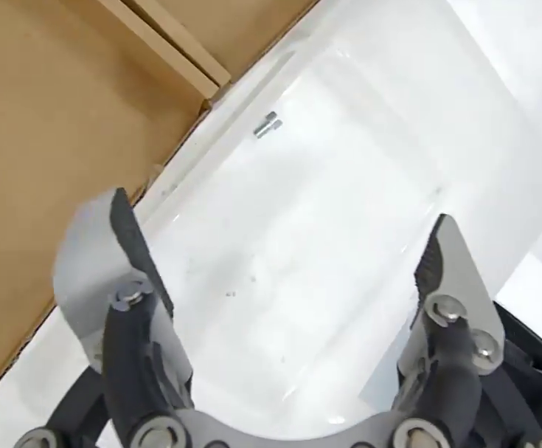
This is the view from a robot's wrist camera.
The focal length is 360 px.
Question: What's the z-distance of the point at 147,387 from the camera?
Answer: 2.9 inches.

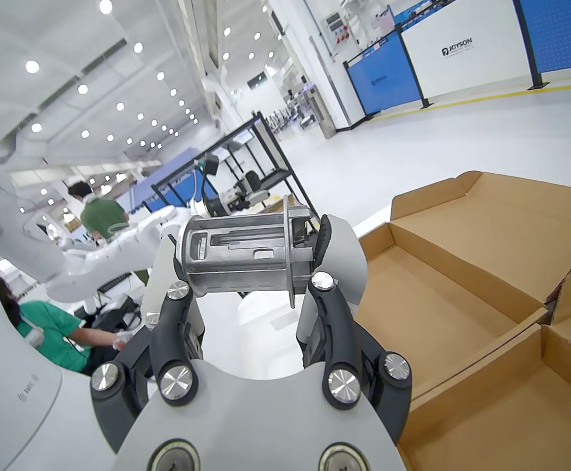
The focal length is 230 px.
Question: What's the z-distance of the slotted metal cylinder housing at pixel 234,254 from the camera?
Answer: 4.2 inches.

